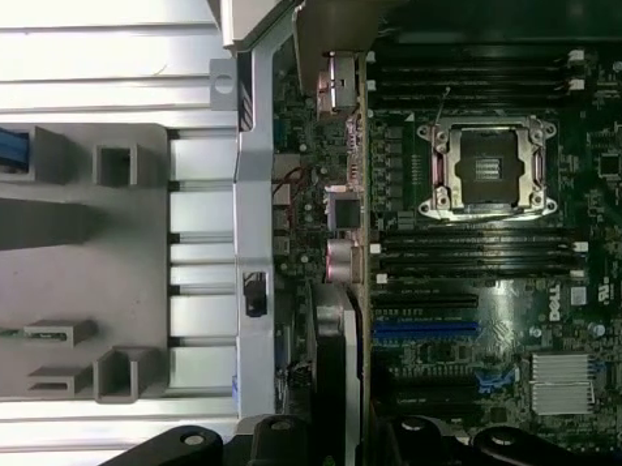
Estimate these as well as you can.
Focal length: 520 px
The estimated depth of the point at (586,278) from the camera is 37.7 cm.
The point at (125,72) has a depth from the camera of 38.9 cm.
From the point at (586,278) to the point at (578,439) it is 12.1 cm.
